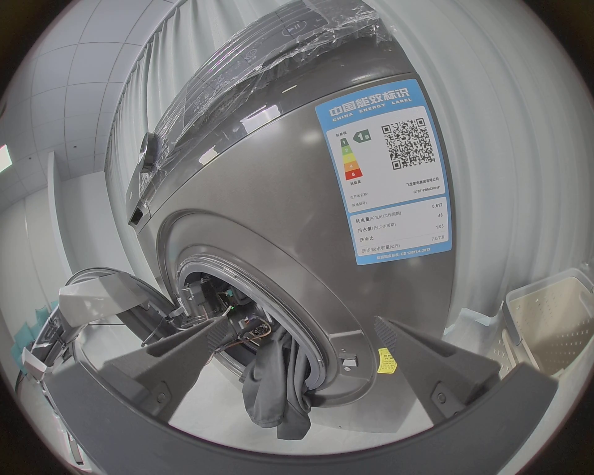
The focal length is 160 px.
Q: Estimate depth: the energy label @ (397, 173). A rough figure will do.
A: 0.08 meters
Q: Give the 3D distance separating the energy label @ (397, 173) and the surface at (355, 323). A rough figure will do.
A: 0.13 meters
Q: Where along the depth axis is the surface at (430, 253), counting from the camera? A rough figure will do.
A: 0.09 meters
